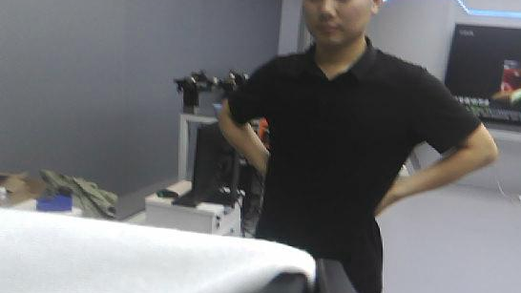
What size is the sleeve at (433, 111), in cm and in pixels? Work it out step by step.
Real size ≈ 13.2 cm
Edges: (416, 95), (462, 140)
Size in pixels = √((462 - 416)² + (140 - 95)²) = 64 px
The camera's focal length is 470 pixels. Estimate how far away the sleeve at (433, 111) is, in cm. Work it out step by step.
Distance from the camera = focal length · real size / size in pixels = 470 · 13.2 / 64 = 96.9 cm
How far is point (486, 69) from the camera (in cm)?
338.2
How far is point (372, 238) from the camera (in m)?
1.14
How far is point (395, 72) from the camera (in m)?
0.99
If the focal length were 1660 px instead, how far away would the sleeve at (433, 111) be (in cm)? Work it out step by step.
Distance from the camera = focal length · real size / size in pixels = 1660 · 13.2 / 64 = 342.4 cm
